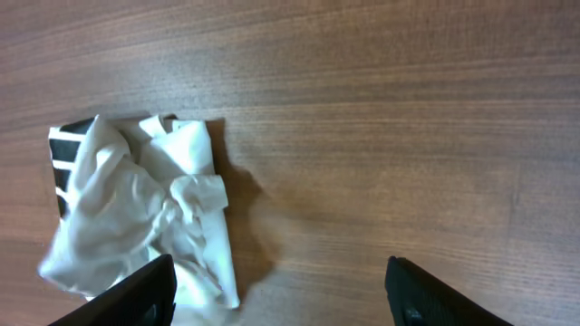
more remote of the surface at (143,300) and the surface at (485,85) = The surface at (485,85).
the surface at (211,149) distance from viewpoint = 27.3 centimetres.
depth at the surface at (483,203) = 21.5 centimetres.
distance camera to the surface at (179,91) = 27.1 centimetres.
est. distance the surface at (485,85) to the surface at (143,300) = 23.1 centimetres.
lens-to-surface at (544,235) distance = 20.8 centimetres.
the surface at (47,271) depth value = 21.3 centimetres.
